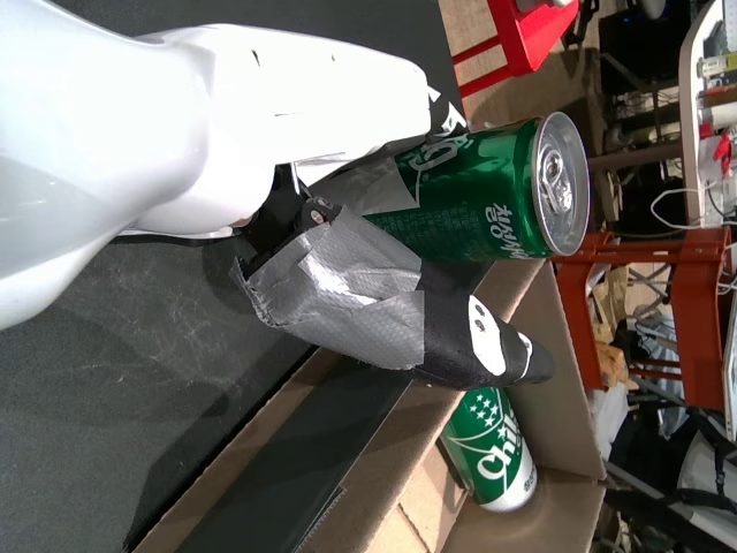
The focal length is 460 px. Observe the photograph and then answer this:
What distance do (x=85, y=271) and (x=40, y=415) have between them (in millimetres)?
52

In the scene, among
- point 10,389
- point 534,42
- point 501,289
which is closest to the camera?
point 10,389

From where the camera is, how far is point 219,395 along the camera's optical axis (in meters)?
0.208

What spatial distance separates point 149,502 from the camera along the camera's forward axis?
185 millimetres

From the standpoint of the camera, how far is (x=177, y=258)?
7.67 inches

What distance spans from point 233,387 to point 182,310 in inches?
1.76

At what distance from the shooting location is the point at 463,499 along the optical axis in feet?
1.139

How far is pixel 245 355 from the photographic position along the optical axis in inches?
8.62

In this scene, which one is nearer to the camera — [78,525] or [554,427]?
[78,525]

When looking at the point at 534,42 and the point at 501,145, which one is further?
the point at 534,42

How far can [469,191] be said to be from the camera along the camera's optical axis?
0.549 ft

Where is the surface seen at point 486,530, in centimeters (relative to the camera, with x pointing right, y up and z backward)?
(7.6, -18.1, -32.3)

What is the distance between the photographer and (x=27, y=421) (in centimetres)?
15.6

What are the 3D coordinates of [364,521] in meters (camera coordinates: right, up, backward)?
(-0.005, -0.080, -0.148)

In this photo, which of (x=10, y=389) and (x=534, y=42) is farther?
(x=534, y=42)

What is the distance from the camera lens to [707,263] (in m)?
1.084

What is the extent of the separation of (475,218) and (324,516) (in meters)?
0.118

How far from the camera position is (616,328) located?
142.5 centimetres

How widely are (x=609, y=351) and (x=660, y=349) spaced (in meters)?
0.268

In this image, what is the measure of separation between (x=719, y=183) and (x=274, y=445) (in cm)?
159.6

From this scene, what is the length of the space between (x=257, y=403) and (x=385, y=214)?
112mm

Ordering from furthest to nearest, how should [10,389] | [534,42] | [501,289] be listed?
1. [534,42]
2. [501,289]
3. [10,389]

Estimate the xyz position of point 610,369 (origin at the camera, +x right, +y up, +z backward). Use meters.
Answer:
(0.680, -0.273, -1.334)
